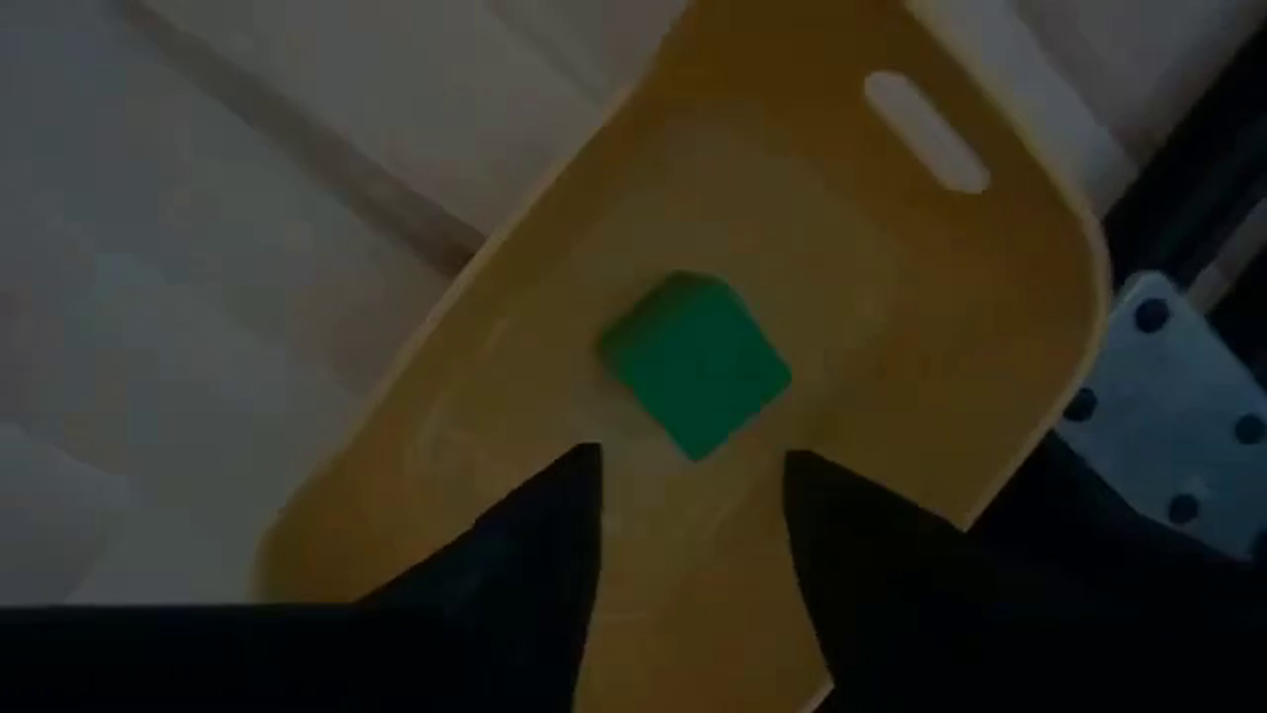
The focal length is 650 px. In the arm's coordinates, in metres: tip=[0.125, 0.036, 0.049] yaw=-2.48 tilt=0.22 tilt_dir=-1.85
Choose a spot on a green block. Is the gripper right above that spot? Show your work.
Green block: at (693, 361)
Where the gripper would land: (660, 411)
Offset right in the picture ≈ 0.007 m
Offset up in the picture ≈ 0.011 m
Picture right, in the arm's axes = (cos(yaw), sin(yaw)) = (cos(-2.48), sin(-2.48)) = (-0.789, -0.614)
Picture up, in the arm's axes = (-sin(yaw), cos(yaw)) = (0.614, -0.789)
Move = offset right * picture right + offset up * picture up = 0.007 * (-0.789, -0.614) + 0.011 * (0.614, -0.789) = (0.001, -0.013) m
Target = tip + move = (0.125, 0.036) + (0.001, -0.013) = (0.126, 0.023) m
Distance to move = sqrt(0.001^2 + (-0.013)^2) = 0.013 m
Lined up (within 0.02 m)? 0.013 < 0.02, so yes
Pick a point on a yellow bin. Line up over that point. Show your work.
Yellow bin: at (990, 260)
Where the gripper would land: (660, 411)
Offset right in the picture ≈ 0.075 m
Offset up in the picture ≈ 0.033 m
Picture right, in the arm's axes = (cos(yaw), sin(yaw)) = (cos(-2.48), sin(-2.48)) = (-0.789, -0.614)
Picture up, in the arm's axes = (-sin(yaw), cos(yaw)) = (0.614, -0.789)
Move = offset right * picture right + offset up * picture up = 0.075 * (-0.789, -0.614) + 0.033 * (0.614, -0.789) = (-0.039, -0.072) m
Target = tip + move = (0.125, 0.036) + (-0.039, -0.072) = (0.086, -0.036) m
Distance to move = sqrt((-0.039)^2 + (-0.072)^2) = 0.082 m
Lined up already (within 0.02 m)? 0.082 >= 0.02, so no
